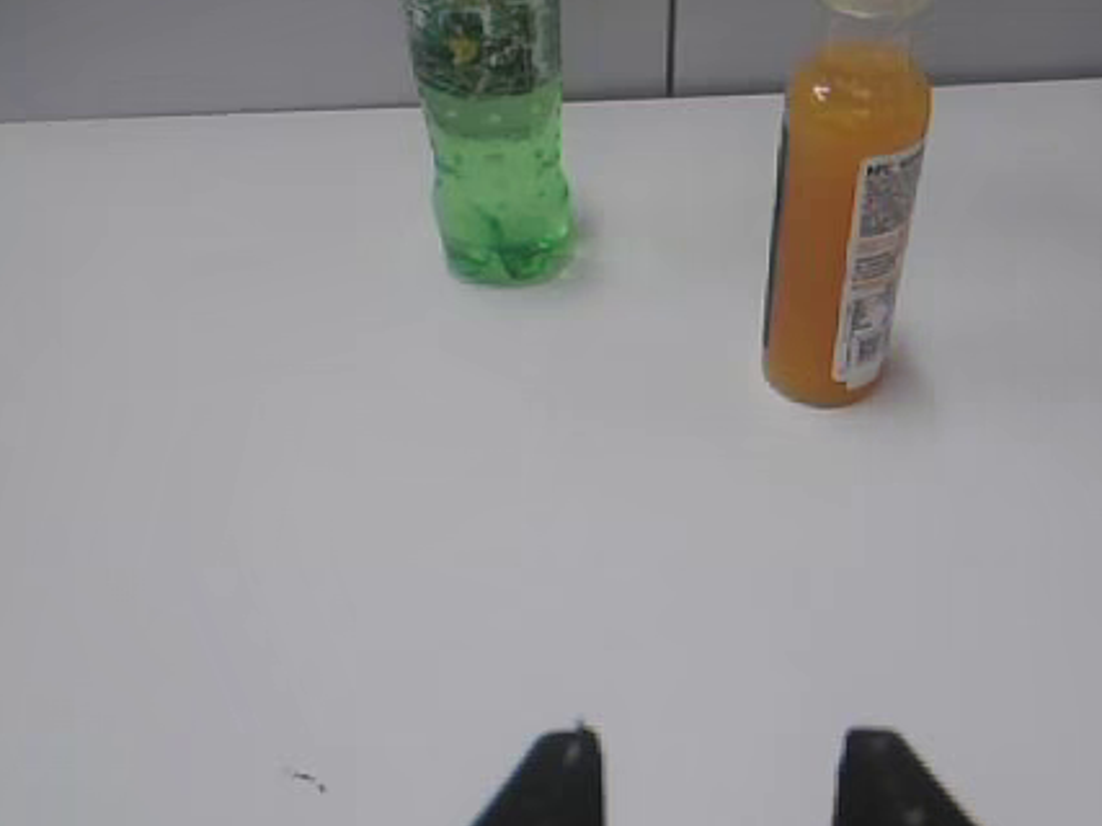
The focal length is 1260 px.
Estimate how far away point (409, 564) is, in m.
0.46
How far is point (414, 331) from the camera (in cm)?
54.7
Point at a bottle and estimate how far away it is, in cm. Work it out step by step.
Location: (847, 233)
Opposite edges: (781, 148), (920, 173)
Apparent span = sqrt((920 - 781)^2 + (173 - 148)^2) = 141 px
Actual span ≈ 5.0 cm
Distance = focal length * actual span / apparent span = 1260 * 5.0 / 141 = 44.7 cm
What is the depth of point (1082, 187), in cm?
65.6
